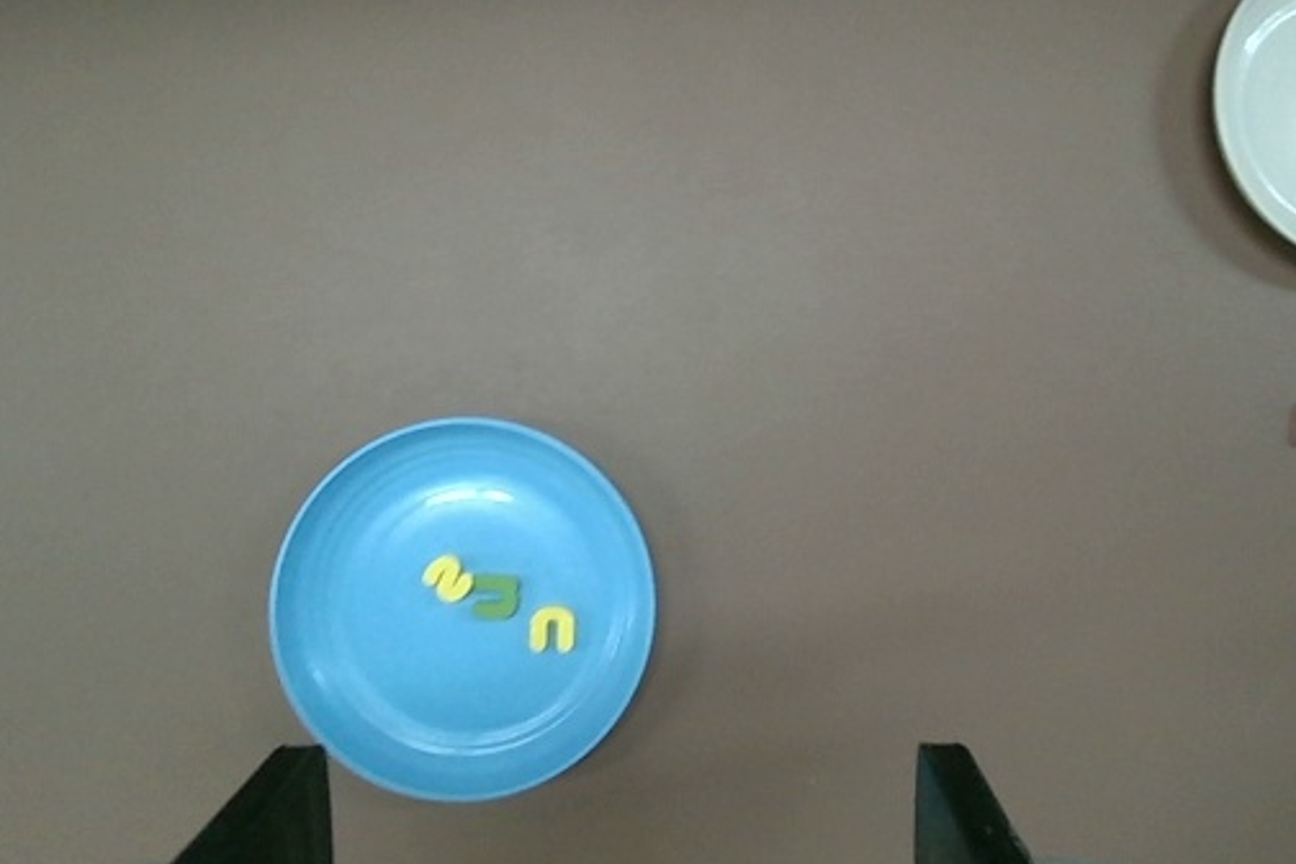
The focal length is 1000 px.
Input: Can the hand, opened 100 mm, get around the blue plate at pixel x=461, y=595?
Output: Nope
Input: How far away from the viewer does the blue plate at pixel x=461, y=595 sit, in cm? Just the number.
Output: 53.2
